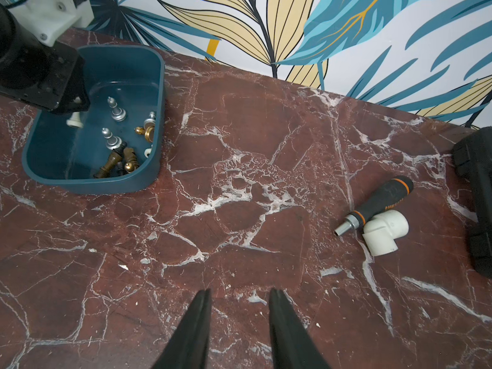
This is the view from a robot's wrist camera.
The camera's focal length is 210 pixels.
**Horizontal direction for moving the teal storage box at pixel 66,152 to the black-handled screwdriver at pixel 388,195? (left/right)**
right

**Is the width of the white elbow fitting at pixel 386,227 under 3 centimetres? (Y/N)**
N

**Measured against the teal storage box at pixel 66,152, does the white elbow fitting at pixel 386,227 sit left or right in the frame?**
right

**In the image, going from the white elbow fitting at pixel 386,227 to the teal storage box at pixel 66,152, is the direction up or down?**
up

